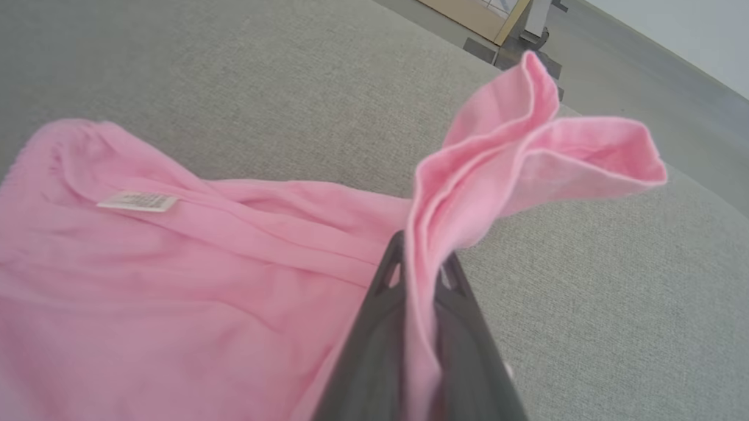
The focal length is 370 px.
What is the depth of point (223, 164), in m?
0.220
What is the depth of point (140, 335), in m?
0.157
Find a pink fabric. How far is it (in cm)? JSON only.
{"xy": [142, 328], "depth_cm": 15.8}
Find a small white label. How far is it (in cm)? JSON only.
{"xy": [142, 202], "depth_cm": 17.2}
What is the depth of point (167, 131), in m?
0.217
